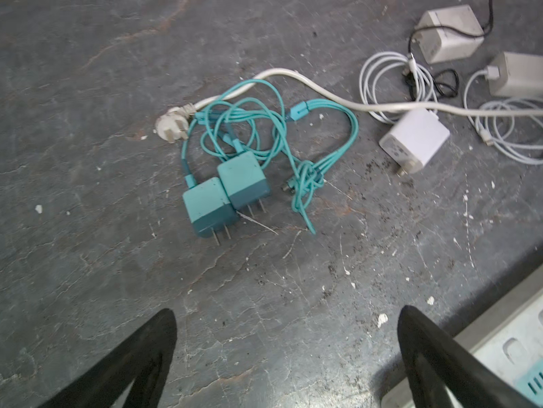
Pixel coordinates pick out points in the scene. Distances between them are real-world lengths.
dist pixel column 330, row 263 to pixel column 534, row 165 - 10.3 in
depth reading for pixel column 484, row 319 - 7.9 in
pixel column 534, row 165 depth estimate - 9.4 in
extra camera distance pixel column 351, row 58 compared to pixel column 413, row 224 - 2.2 in
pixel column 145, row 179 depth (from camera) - 10.7 in
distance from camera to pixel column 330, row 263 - 9.2 in
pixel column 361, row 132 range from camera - 10.4 in
